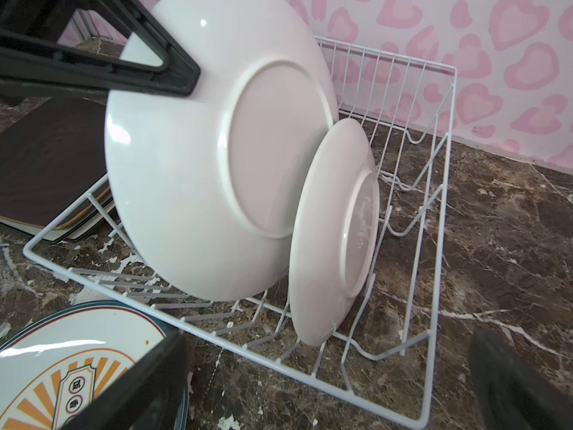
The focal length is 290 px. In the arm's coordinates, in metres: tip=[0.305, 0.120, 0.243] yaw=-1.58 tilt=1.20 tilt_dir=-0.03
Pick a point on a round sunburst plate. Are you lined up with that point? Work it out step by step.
Round sunburst plate: pixel (29, 369)
Spot straight below the gripper: (313, 419)
Error right in the image ≈ -0.265 m
Error up in the image ≈ 0.035 m
Image right, in the arm's axes = (cos(yaw), sin(yaw)) = (cos(-1.58), sin(-1.58)) = (-0.009, -1.000)
Image up, in the arm's axes = (-sin(yaw), cos(yaw)) = (1.000, -0.009)
Move = error right · image right + error up · image up = -0.265 · (-0.009, -1.000) + 0.035 · (1.000, -0.009) = (0.037, 0.265) m
New position = tip + move = (0.305, 0.120) + (0.037, 0.265) = (0.342, 0.385) m
Distance to move = √(0.037² + 0.265²) = 0.268 m
Lined up (within 0.02 m)? 0.268 ≥ 0.02, so no
